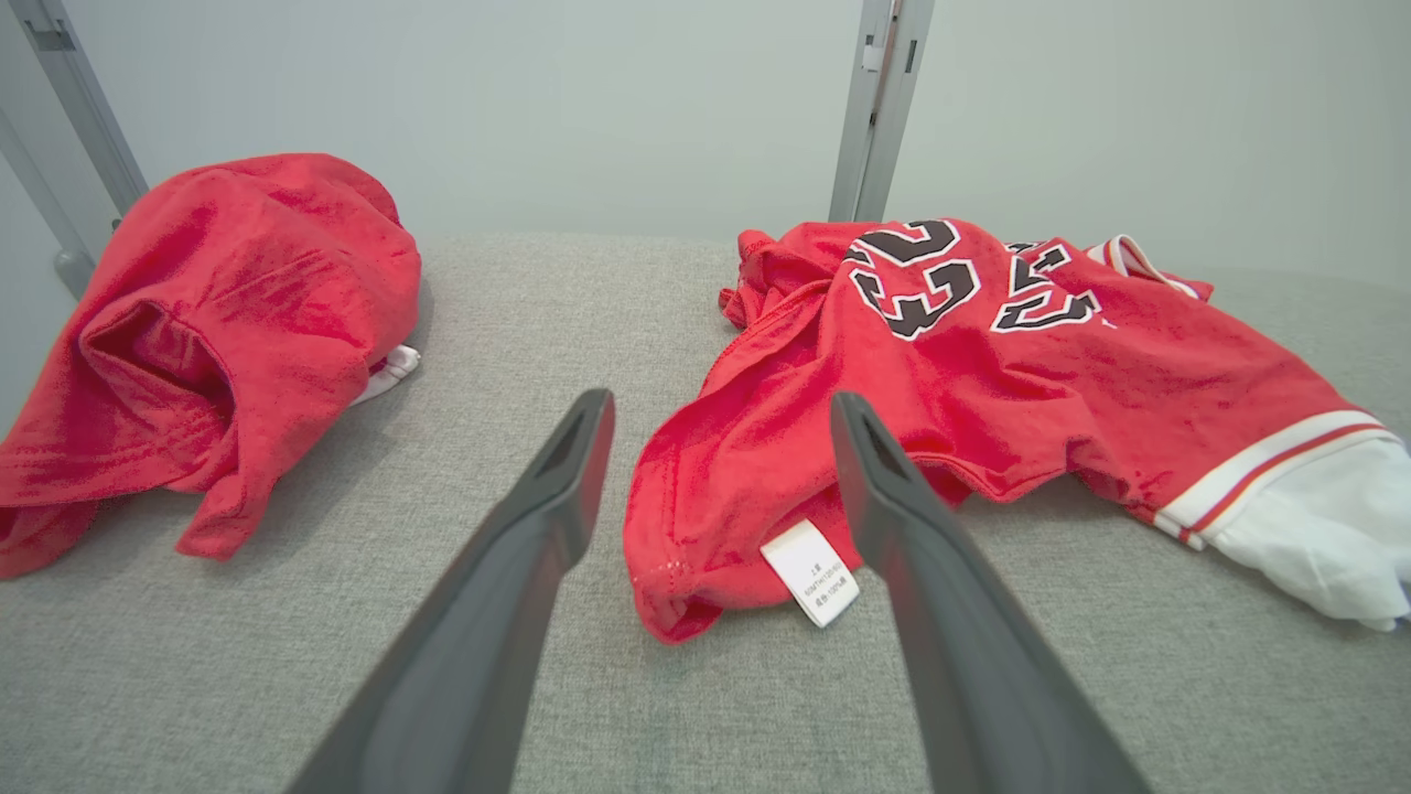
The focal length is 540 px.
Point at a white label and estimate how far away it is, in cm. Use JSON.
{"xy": [800, 555], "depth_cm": 19.0}
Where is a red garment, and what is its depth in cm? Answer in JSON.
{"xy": [247, 304], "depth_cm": 20.3}
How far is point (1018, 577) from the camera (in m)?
0.199
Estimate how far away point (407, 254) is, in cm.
31.0
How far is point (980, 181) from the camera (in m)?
0.711
